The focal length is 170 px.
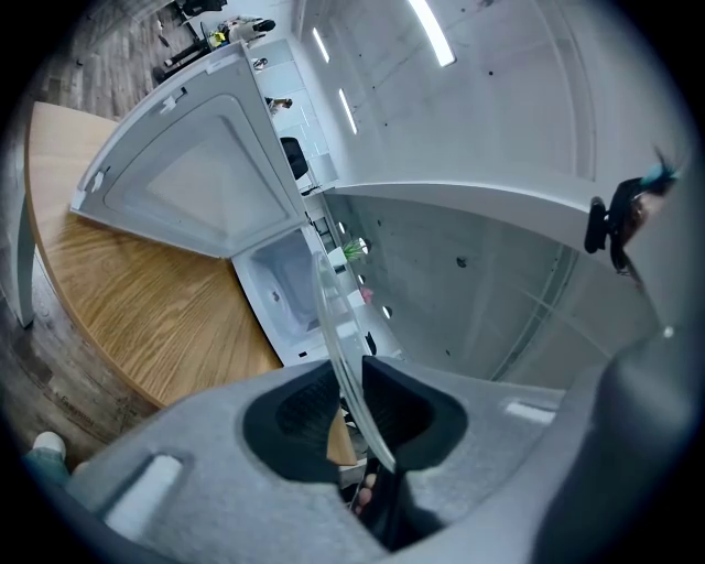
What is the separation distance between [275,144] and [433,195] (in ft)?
5.23

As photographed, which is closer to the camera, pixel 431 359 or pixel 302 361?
pixel 302 361

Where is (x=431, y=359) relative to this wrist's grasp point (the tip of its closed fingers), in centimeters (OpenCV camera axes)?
(269.6, 275.8, 492.6)

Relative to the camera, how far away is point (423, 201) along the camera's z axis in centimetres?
153.9

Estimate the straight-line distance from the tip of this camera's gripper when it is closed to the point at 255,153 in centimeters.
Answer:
24.9

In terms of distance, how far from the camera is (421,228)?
3.40 meters

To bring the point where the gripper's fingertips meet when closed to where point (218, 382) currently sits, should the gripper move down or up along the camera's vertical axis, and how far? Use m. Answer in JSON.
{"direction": "down", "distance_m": 0.120}

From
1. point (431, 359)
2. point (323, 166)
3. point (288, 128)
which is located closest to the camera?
point (288, 128)

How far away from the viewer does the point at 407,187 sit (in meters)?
1.69

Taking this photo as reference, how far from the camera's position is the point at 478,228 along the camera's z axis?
216.1cm

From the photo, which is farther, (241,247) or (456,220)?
(456,220)

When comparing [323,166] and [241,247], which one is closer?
[241,247]

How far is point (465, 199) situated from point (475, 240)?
1.70m

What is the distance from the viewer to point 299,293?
67.5cm

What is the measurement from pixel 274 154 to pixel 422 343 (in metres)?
6.00

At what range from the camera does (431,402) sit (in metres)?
0.05

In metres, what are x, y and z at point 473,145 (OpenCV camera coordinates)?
(1.581, -1.728, 1.537)

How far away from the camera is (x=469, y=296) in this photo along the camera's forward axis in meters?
2.92

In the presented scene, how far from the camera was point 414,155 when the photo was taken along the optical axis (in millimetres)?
2511

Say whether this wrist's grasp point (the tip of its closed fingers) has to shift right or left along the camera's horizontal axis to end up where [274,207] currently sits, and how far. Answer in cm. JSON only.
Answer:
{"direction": "left", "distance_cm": 15.9}

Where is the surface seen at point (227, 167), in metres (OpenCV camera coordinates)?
(-0.160, -0.141, 0.160)

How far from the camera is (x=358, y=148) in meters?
3.68

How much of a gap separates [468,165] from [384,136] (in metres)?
2.02

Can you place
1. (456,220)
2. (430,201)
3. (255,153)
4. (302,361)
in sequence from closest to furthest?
(255,153)
(302,361)
(430,201)
(456,220)

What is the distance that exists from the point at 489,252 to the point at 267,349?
301.8cm

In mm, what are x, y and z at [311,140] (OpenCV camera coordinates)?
(-1090, -3659, 3610)

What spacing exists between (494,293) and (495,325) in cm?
70.0
